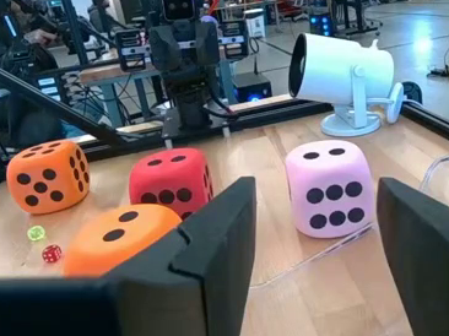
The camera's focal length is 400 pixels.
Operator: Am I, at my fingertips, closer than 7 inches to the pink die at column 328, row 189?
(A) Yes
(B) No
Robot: B
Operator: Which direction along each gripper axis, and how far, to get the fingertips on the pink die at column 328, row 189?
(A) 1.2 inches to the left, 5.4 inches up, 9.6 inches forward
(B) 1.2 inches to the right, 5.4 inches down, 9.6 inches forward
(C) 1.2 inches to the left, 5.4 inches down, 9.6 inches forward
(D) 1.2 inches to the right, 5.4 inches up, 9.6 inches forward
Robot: B
